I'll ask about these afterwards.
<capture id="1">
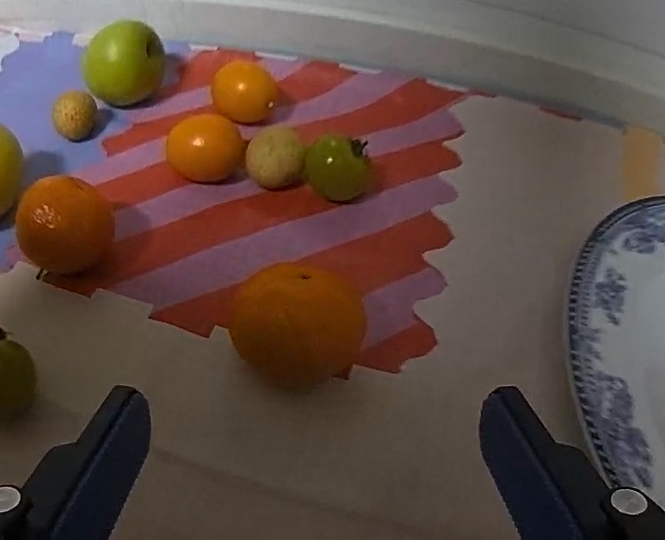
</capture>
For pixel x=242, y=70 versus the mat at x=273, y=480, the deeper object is pixel x=242, y=70.
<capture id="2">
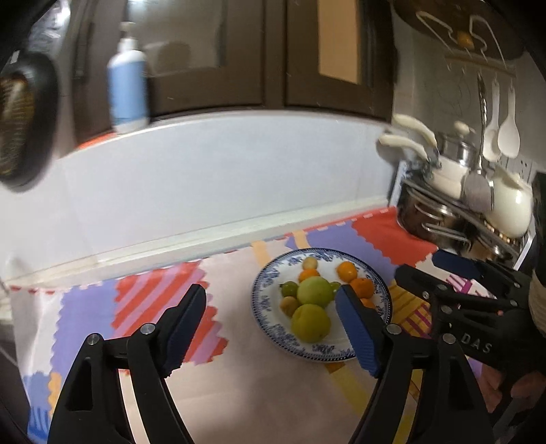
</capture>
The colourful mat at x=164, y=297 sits 0.294 metres from the camera.
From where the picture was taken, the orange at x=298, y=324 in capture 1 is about 0.150 metres away.
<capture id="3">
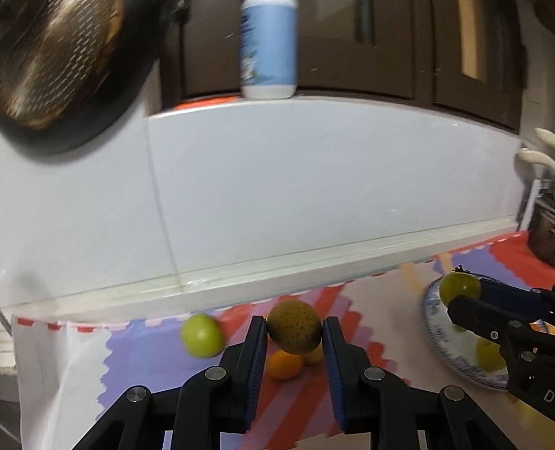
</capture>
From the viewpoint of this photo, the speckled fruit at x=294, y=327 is 0.104 metres away.
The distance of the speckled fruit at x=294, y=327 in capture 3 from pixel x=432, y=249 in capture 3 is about 0.361 metres.
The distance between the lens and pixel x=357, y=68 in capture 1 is 0.289 metres.
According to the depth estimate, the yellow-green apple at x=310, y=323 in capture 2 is 0.227 metres from the camera.
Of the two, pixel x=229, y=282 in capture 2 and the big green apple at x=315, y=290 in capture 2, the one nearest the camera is the big green apple at x=315, y=290 in capture 2.
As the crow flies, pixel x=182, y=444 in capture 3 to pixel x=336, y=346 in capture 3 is 0.061 metres.
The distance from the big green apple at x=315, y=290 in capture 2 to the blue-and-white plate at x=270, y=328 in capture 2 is 0.077 metres.
